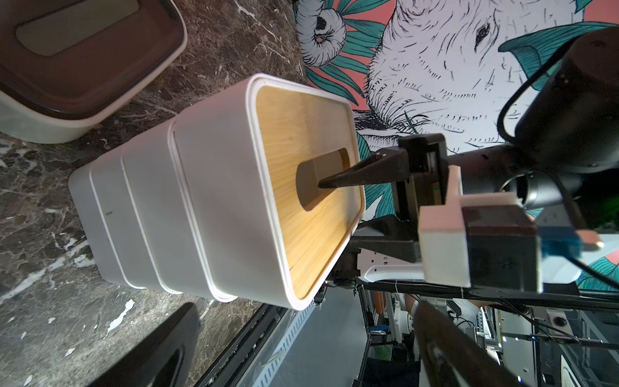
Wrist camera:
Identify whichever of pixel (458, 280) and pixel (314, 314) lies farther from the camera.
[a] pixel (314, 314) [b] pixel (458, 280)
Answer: a
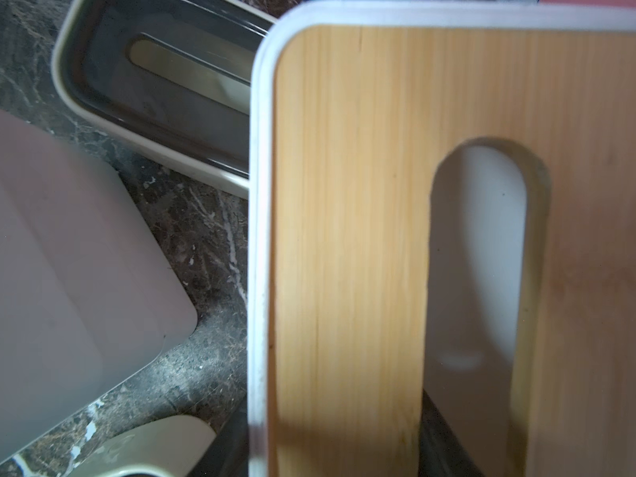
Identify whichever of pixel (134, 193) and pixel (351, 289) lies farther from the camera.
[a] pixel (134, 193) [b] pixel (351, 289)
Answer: a
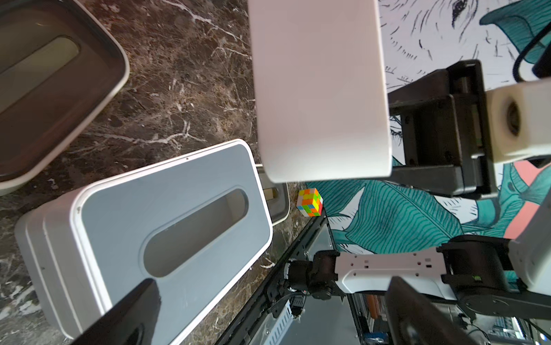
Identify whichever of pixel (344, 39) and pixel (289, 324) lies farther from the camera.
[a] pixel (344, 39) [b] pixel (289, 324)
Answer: b
